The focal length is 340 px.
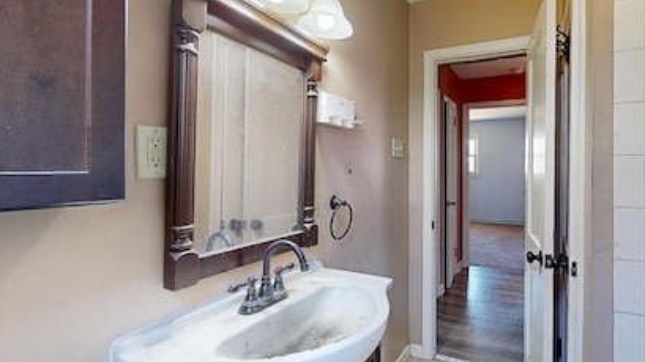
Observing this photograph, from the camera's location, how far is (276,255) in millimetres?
1324

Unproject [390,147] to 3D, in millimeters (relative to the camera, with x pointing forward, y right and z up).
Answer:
(2014, 443, 211)

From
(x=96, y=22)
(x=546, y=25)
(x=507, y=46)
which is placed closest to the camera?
(x=96, y=22)

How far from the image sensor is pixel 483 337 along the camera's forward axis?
2.39 metres

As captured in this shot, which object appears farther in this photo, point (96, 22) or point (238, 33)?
point (238, 33)

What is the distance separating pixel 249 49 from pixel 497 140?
6897 mm

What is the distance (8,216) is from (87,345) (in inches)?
12.3

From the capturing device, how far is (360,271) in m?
1.75

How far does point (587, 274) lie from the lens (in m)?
0.99

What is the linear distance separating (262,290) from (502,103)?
12.2ft

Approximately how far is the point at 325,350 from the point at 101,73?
27.7 inches

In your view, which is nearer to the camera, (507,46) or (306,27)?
(306,27)

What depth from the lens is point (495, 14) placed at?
189 centimetres

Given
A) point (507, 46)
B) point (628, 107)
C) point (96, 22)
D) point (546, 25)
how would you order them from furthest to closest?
1. point (507, 46)
2. point (546, 25)
3. point (628, 107)
4. point (96, 22)

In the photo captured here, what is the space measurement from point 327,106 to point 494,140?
6537 mm

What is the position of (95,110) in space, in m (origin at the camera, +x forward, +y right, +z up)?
(0.68, -0.37, 0.12)

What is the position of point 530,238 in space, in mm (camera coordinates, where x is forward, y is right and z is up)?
(1601, 1116, -307)

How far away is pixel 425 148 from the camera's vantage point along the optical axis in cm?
219

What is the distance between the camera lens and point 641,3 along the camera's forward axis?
2.75 ft

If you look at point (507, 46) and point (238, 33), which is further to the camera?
point (507, 46)

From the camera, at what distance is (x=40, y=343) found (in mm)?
806

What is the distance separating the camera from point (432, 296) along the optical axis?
225 cm

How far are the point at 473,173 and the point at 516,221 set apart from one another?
1.36 metres
